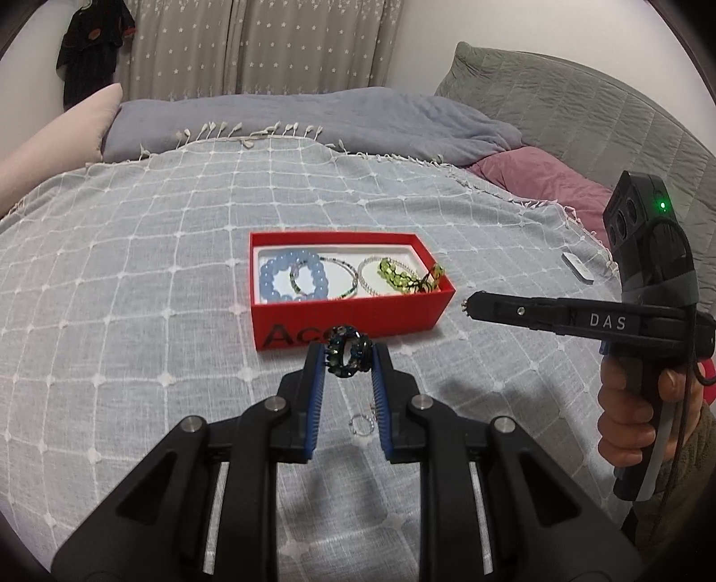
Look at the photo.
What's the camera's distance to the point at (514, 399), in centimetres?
22 centimetres
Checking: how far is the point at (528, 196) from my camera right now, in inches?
26 inches
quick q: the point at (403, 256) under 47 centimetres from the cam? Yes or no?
Yes
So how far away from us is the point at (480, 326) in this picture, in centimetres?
29 centimetres
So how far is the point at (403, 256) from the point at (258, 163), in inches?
16 inches
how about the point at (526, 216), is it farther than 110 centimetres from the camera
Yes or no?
No
